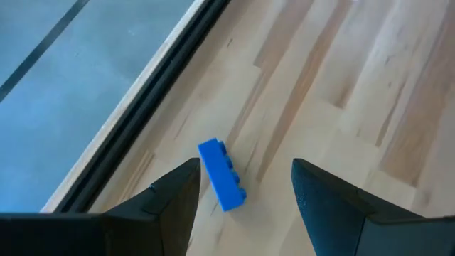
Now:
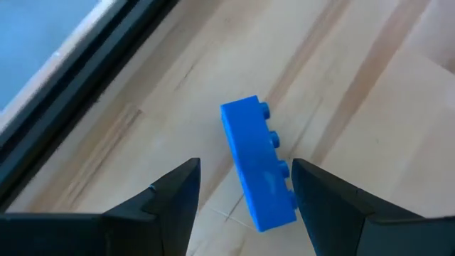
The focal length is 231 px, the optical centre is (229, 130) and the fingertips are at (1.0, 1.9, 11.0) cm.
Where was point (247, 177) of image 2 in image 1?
[215, 184]
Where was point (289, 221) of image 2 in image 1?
[240, 204]
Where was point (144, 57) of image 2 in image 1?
[155, 121]
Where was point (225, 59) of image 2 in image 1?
[201, 117]
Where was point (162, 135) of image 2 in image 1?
[168, 167]
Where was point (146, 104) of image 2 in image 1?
[157, 149]
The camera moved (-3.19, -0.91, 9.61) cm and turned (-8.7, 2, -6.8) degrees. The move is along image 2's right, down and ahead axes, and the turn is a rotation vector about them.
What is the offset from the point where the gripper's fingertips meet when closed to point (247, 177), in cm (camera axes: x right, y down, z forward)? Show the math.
In image 1: (215, 184)
Lens distortion: small
Without the rotation = (215, 184) rotated by (8.7, -2, 6.8) degrees = (203, 146)
Parallax in x = 203 − 247 = -44 px
Pixels from centre = 203 − 229 = -26 px
Depth = (focal length × move right − pixels from centre × move ahead) ÷ parallax = (231 × (-3.19) − (-26) × 9.61) ÷ (-44) = (-736.89 − (-249.86)) ÷ (-44) = -487.03 ÷ (-44) = 11.1 cm
Right of the camera = (x − centre x) × depth ÷ focal length = (247 − 229) × 11.1 ÷ 231 = 0.9 cm
Down from the camera = (y − centre y) × depth ÷ focal length = (177 − 130) × 11.1 ÷ 231 = 2.3 cm
From the fingertips = (right, down, depth) − fingertips = (0.9, 2.3, 11.1) − (1.0, 1.9, 11.0) = (-0.1, 0.4, 0.1) cm
Between the fingers? yes
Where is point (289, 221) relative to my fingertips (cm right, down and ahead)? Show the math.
In image 1: (240, 204)
Lens distortion: small
Without the rotation = (240, 204) rotated by (8.7, -2, 6.8) degrees = (225, 167)
Parallax in x = 225 − 289 = -64 px
Pixels from centre = 225 − 229 = -4 px
Depth = (focal length × move right − pixels from centre × move ahead) ÷ parallax = (231 × (-3.19) − (-4) × 9.61) ÷ (-64) = (-736.89 − (-38.44)) ÷ (-64) = -698.45 ÷ (-64) = 10.9 cm
Right of the camera = (x − centre x) × depth ÷ focal length = (289 − 229) × 10.9 ÷ 231 = 2.8 cm
Down from the camera = (y − centre y) × depth ÷ focal length = (221 − 130) × 10.9 ÷ 231 = 4.3 cm
From the fingertips = (right, down, depth) − fingertips = (2.8, 4.3, 10.9) − (1.0, 1.9, 11.0) = (1.8, 2.4, -0.1) cm
Between the fingers? no
